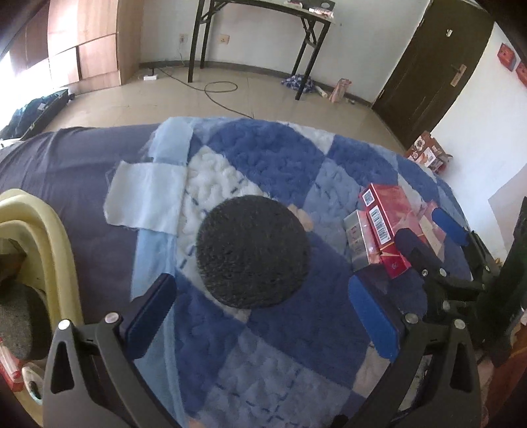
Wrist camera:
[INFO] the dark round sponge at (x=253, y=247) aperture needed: 2.4 inches
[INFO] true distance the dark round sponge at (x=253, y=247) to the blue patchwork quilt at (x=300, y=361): 3.8 inches
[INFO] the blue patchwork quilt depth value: 4.7 inches
